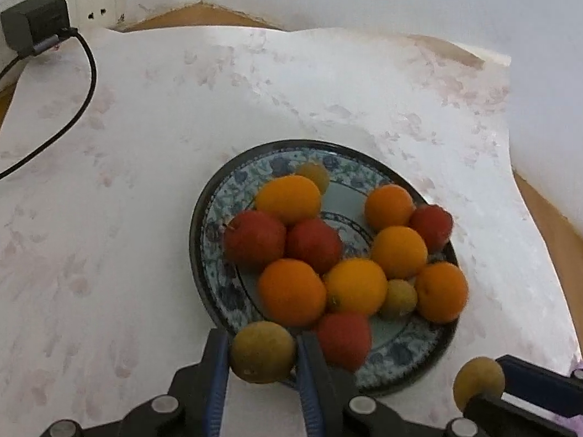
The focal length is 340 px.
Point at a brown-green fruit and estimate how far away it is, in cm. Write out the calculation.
Location: (265, 350)
Opposite edges: (262, 321), (262, 383)
Apparent span = 383 - 321 = 62 px
Actual span ≈ 2.2 cm
Distance from the camera = focal length × actual span / apparent span = 340 × 2.2 / 62 = 12.1 cm
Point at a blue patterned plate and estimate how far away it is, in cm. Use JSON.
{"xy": [412, 343], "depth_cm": 18.1}
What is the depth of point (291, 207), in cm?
18.6
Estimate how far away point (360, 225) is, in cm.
22.3
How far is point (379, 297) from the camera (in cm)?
16.7
